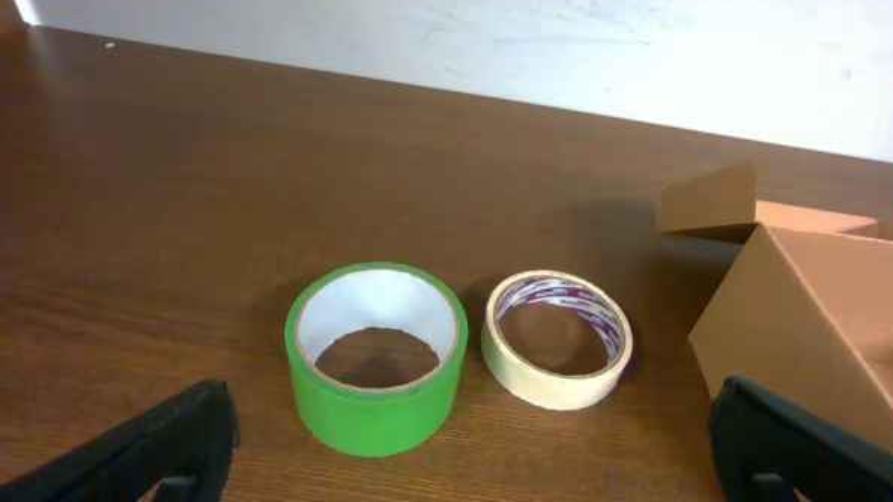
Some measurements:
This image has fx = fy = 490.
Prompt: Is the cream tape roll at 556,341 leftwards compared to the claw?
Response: Nope.

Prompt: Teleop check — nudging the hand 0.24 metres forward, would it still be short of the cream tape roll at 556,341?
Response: Nope.

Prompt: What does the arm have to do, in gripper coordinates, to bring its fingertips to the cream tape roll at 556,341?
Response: Right by 0.048 metres, down by 0.129 metres, forward by 0.181 metres.

